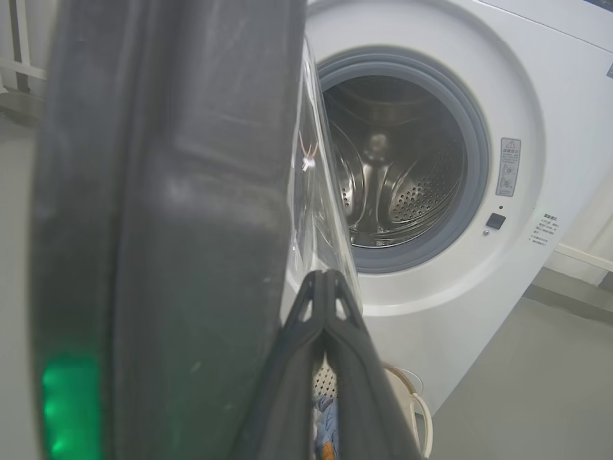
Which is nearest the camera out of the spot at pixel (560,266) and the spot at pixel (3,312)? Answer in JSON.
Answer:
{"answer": "spot at pixel (3,312)"}
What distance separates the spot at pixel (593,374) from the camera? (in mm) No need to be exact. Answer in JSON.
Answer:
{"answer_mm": 894}
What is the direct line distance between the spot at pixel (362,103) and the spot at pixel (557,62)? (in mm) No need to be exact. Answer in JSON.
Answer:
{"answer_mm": 237}
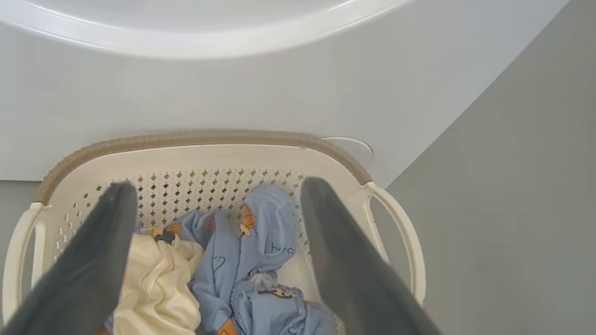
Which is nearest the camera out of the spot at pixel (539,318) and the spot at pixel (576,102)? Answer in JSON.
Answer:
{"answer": "spot at pixel (539,318)"}
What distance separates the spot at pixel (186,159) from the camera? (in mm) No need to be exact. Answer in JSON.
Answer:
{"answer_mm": 383}
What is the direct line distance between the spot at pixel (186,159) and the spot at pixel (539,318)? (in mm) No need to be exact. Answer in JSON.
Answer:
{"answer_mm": 448}
